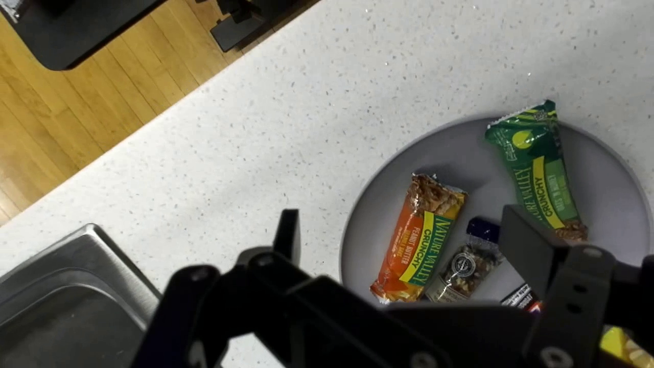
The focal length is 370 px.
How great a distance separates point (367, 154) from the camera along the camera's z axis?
0.321 meters

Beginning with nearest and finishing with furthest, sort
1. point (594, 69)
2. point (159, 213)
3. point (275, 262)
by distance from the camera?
point (275, 262) < point (594, 69) < point (159, 213)

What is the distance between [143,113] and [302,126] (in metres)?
1.085

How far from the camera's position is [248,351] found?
1.277 feet

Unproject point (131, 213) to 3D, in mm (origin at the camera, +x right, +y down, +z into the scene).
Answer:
(-187, 32, 350)

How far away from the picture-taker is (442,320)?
0.291 feet

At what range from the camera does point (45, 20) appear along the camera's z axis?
1.248ft

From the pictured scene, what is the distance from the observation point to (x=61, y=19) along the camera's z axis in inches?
14.92

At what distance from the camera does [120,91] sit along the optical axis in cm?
119.9

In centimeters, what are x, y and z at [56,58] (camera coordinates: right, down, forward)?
(-28.7, -12.7, 39.1)

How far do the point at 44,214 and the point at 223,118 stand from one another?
0.204 m

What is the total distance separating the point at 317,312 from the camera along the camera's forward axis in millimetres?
85

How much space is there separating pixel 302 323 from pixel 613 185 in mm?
326

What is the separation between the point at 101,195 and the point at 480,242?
13.55 inches

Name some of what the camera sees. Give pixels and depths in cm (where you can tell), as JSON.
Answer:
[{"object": "green bar", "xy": [531, 158], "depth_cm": 27.9}, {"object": "orange bar", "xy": [408, 245], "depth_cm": 31.4}, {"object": "round grey plate", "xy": [362, 225], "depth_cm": 33.0}, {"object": "clear-wrapped nut bar", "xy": [468, 270]}]

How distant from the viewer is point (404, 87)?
0.303 m

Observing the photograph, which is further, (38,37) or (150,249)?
(38,37)

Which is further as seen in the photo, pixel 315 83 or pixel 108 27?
pixel 108 27
